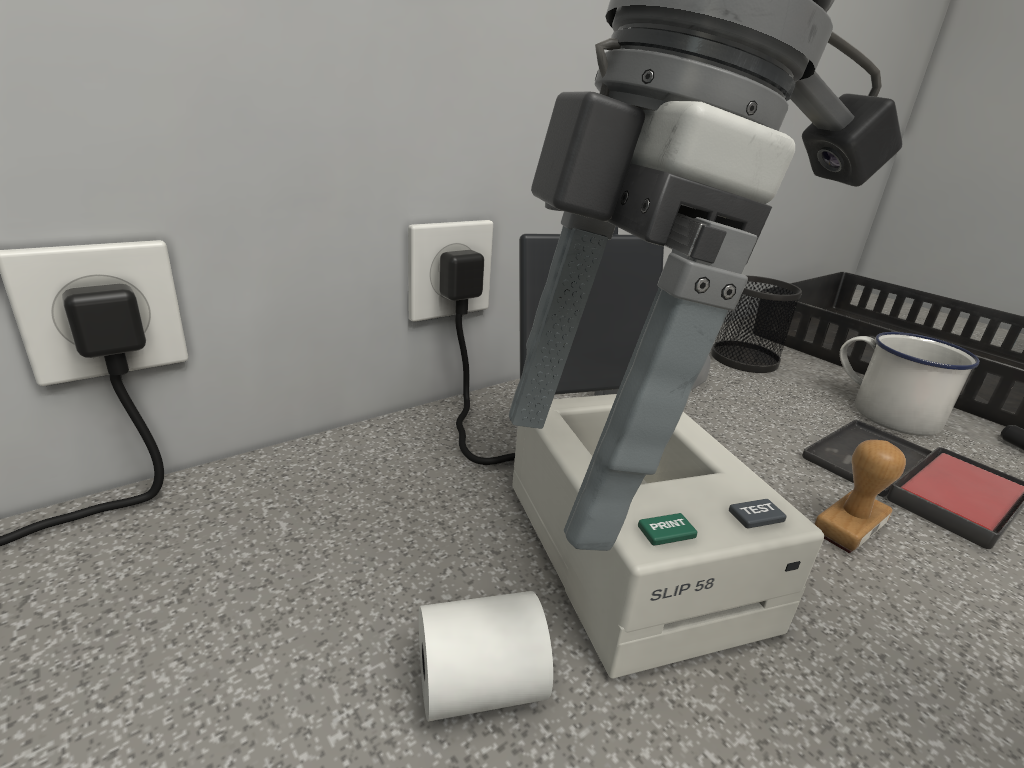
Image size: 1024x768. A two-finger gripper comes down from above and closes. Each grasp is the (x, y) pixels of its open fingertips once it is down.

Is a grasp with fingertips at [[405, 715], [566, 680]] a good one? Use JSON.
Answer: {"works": true}

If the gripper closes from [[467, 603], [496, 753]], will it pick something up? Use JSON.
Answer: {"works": true}

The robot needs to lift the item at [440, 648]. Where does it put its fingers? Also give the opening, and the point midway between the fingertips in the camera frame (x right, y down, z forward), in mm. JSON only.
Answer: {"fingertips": [[391, 689], [574, 671]], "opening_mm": 88, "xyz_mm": [-13, 141, 269]}

